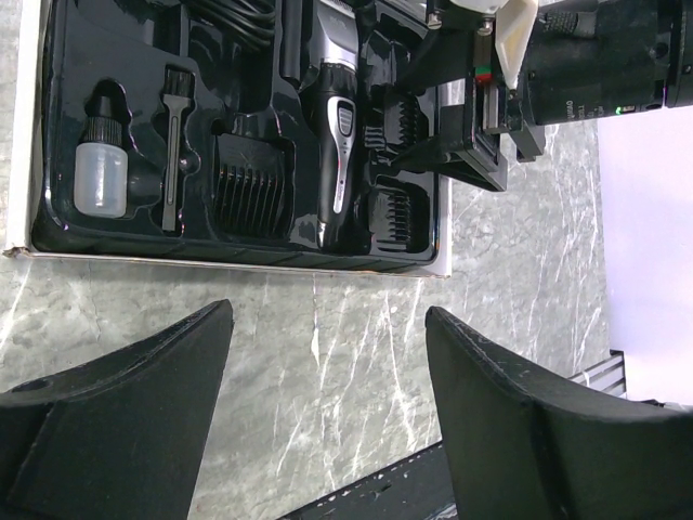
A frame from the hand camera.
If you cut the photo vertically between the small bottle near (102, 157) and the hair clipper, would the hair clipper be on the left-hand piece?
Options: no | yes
no
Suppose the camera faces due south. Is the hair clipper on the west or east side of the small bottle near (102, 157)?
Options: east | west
west
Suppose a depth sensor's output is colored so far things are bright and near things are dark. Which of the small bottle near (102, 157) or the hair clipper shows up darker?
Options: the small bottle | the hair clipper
the small bottle
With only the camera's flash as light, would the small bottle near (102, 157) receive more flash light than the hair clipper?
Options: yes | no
yes
